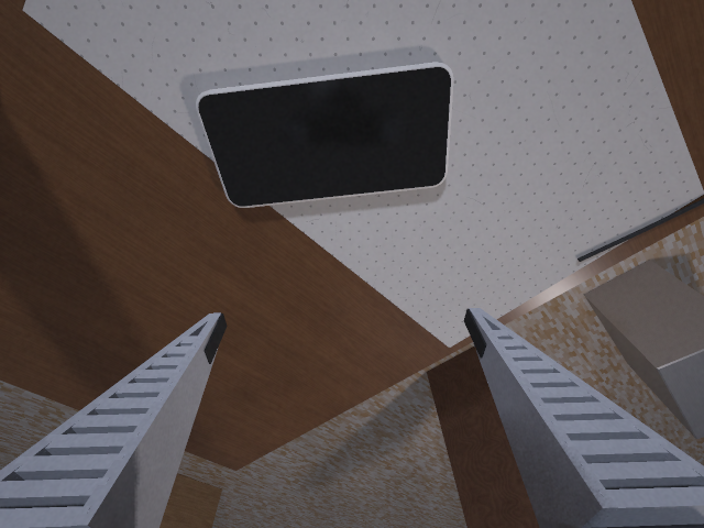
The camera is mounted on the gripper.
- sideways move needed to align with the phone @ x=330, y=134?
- Left by 8 millimetres
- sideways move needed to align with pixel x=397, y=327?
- Right by 47 millimetres
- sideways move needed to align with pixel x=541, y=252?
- Right by 154 millimetres
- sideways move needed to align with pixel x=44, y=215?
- Left by 209 millimetres
